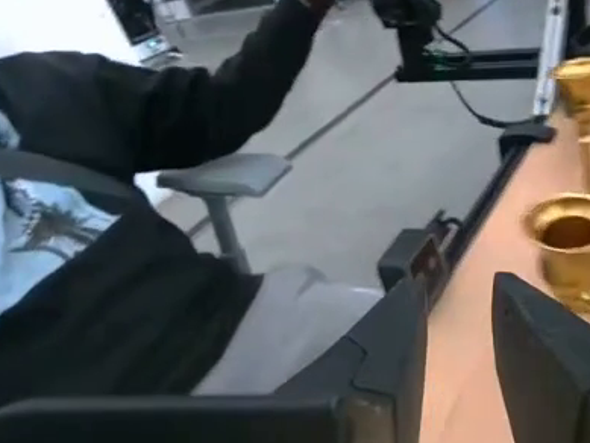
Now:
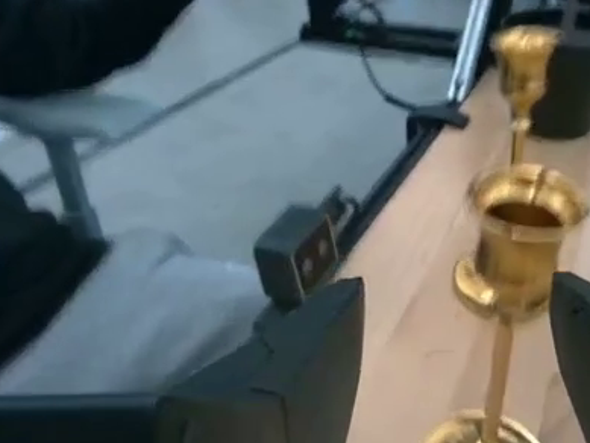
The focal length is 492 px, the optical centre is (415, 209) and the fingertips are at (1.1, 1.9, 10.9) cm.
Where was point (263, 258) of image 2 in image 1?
[385, 275]
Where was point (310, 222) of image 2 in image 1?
[418, 242]
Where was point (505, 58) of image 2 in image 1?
[565, 86]
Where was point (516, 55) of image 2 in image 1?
[573, 83]
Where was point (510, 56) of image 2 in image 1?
[569, 85]
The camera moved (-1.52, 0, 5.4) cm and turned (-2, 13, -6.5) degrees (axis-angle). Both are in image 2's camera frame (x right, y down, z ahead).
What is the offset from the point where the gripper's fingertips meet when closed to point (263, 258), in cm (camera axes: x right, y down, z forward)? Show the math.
Match in image 1: (385, 275)
Lens distortion: small
Corrected for the turn = (385, 275) rotated by (2, -13, 6.5) degrees = (263, 250)
Shift in y = 250 − 258 = -8 px, too small to triangulate
Estimated depth ≈ 28.5 cm
Right of the camera = (x − centre x) × depth ÷ focal length = (263 − 415) × 28.5 ÷ 492 = -8.8 cm
Down from the camera = (y − centre y) × depth ÷ focal length = (258 − 209) × 28.5 ÷ 492 = 2.8 cm
Offset = (right, down, depth) − fingertips = (-8.8, 2.8, 28.5) − (1.1, 1.9, 10.9) = (-9.9, 0.9, 17.6) cm
Between the fingers? no
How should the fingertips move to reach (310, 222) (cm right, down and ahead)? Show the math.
Match in image 1: (418, 242)
Lens distortion: small
Corrected for the turn = (418, 242) rotated by (2, -13, 6.5) degrees = (302, 219)
Shift in x = 302 − 310 = -8 px, too small to triangulate
Estimated depth ≈ 29.5 cm
Right of the camera = (x − centre x) × depth ÷ focal length = (310 − 415) × 29.5 ÷ 492 = -6.3 cm
Down from the camera = (y − centre y) × depth ÷ focal length = (222 − 209) × 29.5 ÷ 492 = 0.8 cm
Offset = (right, down, depth) − fingertips = (-6.3, 0.8, 29.5) − (1.1, 1.9, 10.9) = (-7.4, -1.1, 18.6) cm
Between the fingers? no
